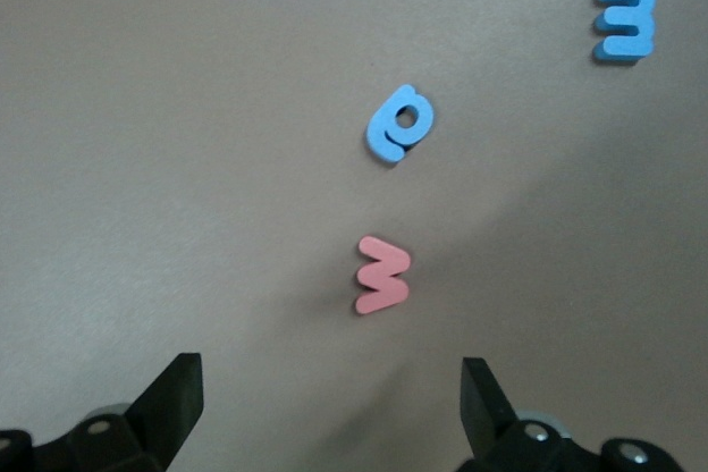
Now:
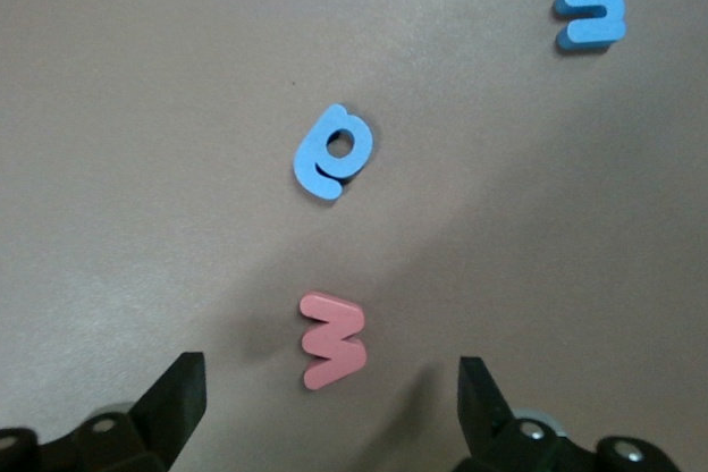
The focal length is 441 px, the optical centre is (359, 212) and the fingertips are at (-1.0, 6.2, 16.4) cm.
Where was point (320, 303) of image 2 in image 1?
[376, 244]
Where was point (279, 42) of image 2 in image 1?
[364, 29]
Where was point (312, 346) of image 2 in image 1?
[366, 279]
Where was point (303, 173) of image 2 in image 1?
[374, 137]
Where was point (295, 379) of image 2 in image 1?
[348, 305]
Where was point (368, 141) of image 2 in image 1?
[429, 117]
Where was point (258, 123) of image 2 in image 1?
[340, 93]
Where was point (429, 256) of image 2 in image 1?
[467, 219]
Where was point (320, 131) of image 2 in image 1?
[391, 105]
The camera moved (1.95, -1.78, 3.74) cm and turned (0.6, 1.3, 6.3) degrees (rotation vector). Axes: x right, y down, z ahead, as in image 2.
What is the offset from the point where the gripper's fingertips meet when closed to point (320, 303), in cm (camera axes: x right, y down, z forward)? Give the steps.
In image 1: (376, 244)
Lens distortion: small
With the camera's turn undone = (376, 244) rotated by (-0.6, -1.3, -6.3) degrees = (370, 247)
Disparity in y = 247 - 303 = -56 px
Pixels from centre = 247 - 212 = 35 px
Depth = (focal length * move down - pixels from centre * move ahead) / disparity = (441 * (-1.78) - 35 * 3.74) / (-56) = (-784.98 - 130.9) / (-56) = -915.88 / (-56) = 16.4 cm
Right of the camera = (x - centre x) * depth / focal length = (320 - 359) * 16.4 / 441 = -1.5 cm
Down from the camera = (y - centre y) * depth / focal length = (303 - 212) * 16.4 / 441 = 3.4 cm
Offset = (right, down, depth) - fingertips = (-1.5, 3.4, 16.4) - (-1.0, 6.2, 16.4) = (-0.5, -2.8, 0.0) cm
Between the fingers? no
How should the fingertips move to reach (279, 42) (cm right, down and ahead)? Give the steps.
In image 1: (364, 29)
Lens distortion: small
With the camera's turn undone = (364, 29) rotated by (-0.6, -1.3, -6.3) degrees = (334, 35)
Disparity in x = 334 - 279 = 55 px
Pixels from centre = 334 - 359 = -25 px
Depth = (focal length * move right - pixels from centre * move ahead) / disparity = (441 * 1.95 - (-25) * 3.74) / 55 = (859.95 - (-93.5)) / 55 = 953.45 / 55 = 17.3 cm
Right of the camera = (x - centre x) * depth / focal length = (279 - 359) * 17.3 / 441 = -3.1 cm
Down from the camera = (y - centre y) * depth / focal length = (42 - 212) * 17.3 / 441 = -6.7 cm
Offset = (right, down, depth) - fingertips = (-3.1, -6.7, 17.3) - (-1.0, 6.2, 16.4) = (-2.1, -12.9, 0.9) cm
Between the fingers? no
